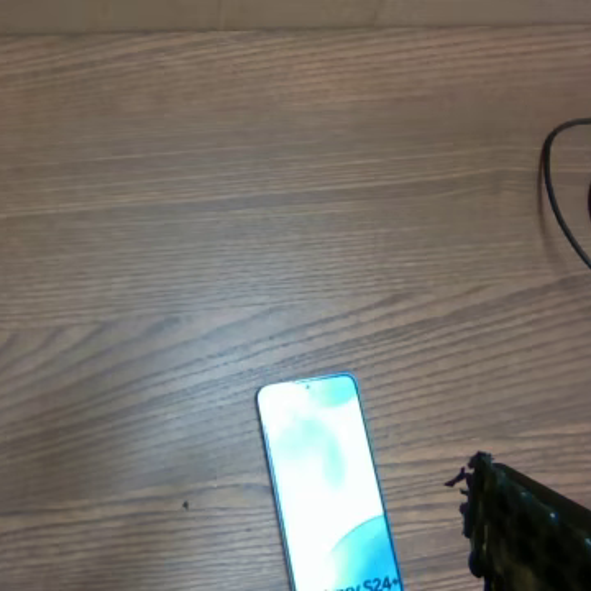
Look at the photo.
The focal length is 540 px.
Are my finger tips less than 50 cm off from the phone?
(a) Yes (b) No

(a)

